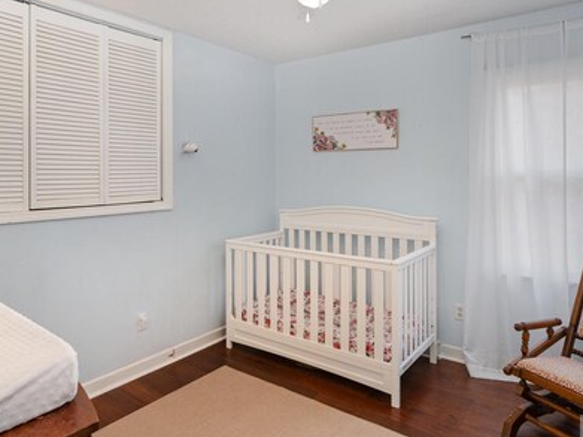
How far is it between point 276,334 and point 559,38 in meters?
2.66

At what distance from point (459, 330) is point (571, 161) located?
1.37m

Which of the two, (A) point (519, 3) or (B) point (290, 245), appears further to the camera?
(B) point (290, 245)

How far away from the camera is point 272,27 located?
2856mm

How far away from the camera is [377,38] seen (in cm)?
316

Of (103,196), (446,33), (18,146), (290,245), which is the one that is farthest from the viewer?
(290,245)

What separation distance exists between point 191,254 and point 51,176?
3.94 ft

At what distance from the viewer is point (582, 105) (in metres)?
2.61

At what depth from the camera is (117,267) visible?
266cm

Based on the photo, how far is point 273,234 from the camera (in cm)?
362

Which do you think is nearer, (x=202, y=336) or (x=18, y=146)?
(x=18, y=146)

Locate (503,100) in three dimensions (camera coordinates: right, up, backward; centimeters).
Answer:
(138, 79, -280)

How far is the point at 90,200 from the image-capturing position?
2.49 metres

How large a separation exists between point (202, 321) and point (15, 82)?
2122 mm

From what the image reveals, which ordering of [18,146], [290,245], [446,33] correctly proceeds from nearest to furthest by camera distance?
1. [18,146]
2. [446,33]
3. [290,245]

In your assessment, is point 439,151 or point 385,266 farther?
point 439,151

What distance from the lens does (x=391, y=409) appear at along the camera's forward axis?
8.34 ft

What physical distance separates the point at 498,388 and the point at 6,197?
10.3ft

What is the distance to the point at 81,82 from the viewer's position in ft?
7.77

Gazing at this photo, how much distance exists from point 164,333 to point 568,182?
9.32 feet

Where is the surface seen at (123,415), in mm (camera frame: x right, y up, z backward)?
(-969, -1109, -2370)

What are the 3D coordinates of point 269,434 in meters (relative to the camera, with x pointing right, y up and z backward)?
(-0.13, -1.12, -2.26)

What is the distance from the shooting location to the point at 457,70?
3.03 m
